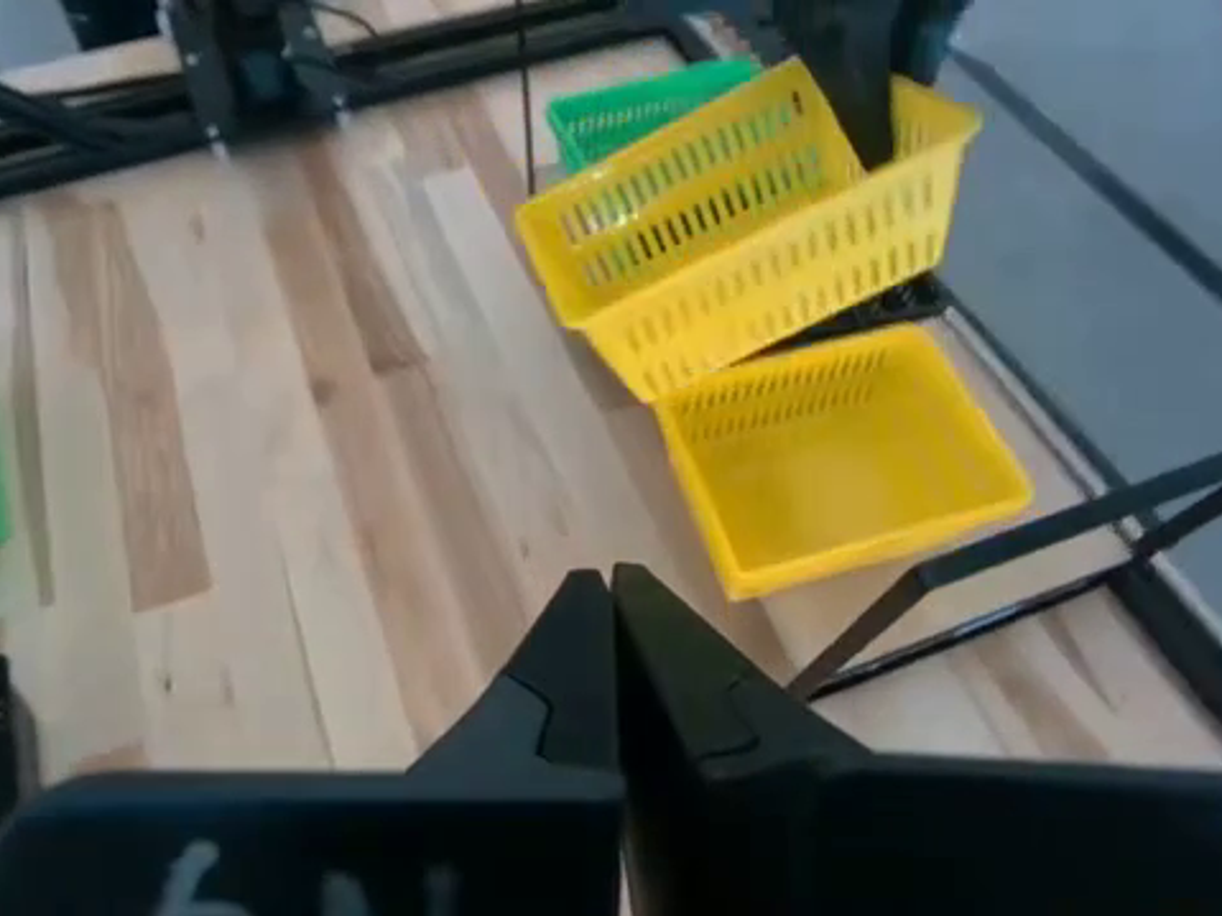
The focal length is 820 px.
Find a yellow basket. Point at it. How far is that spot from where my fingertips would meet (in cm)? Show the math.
Where the fingertips would meet: pixel (597, 602), depth ≈ 10.9 cm
Yellow basket: pixel (797, 241), depth ≈ 29.2 cm
Forward = object depth - fingertip depth = 29.2 - 10.9 = 18.3 cm
Right of the fingertips ≈ 8.9 cm
Down from the fingertips ≈ -9.7 cm
Straight-line distance = √(forward² + right² + down²) = √(18.3² + 8.9² + (-9.7)²) = 22.5 cm
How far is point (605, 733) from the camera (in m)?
0.062
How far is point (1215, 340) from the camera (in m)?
1.673
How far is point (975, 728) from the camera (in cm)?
43.5
